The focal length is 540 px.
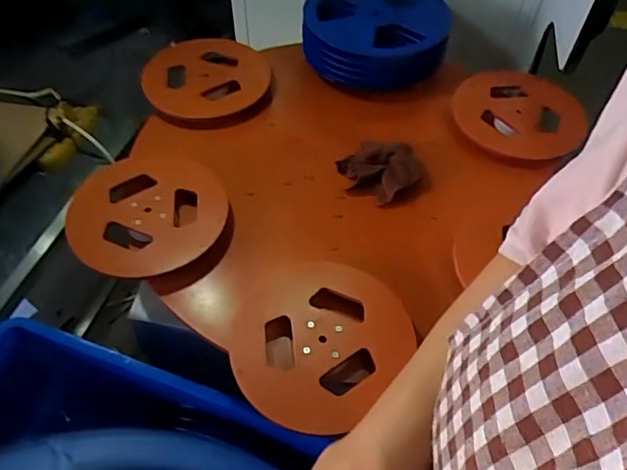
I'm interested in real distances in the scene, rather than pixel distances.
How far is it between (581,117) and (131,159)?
0.852 meters

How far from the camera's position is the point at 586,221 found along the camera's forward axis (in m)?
0.201

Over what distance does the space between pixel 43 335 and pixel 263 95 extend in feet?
1.975

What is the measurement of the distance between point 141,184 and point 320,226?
31.8cm

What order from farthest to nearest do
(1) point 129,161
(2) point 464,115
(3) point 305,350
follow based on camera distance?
1. (2) point 464,115
2. (1) point 129,161
3. (3) point 305,350

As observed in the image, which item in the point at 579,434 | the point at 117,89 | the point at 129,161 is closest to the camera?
the point at 579,434

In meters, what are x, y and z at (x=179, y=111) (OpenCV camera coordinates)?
(-0.257, -0.236, 1.028)

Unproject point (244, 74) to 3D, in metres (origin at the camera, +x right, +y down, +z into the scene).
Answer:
(-0.144, -0.332, 1.114)

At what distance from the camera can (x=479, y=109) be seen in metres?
1.058

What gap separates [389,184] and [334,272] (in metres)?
0.215

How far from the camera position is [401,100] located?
109.9cm

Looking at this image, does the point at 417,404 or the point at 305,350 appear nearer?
the point at 417,404

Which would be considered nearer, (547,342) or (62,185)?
(547,342)

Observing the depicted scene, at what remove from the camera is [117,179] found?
926 millimetres

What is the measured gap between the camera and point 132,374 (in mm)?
840

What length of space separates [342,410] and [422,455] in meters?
0.463

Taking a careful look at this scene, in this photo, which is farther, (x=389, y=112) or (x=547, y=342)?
(x=389, y=112)

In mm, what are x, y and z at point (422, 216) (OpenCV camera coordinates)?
(195, -33, 958)

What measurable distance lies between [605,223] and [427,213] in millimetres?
770

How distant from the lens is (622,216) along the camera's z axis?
0.191 meters

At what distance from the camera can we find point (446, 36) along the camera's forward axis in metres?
1.095

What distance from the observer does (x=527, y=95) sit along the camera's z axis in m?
1.064

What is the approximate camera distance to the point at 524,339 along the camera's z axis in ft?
0.670
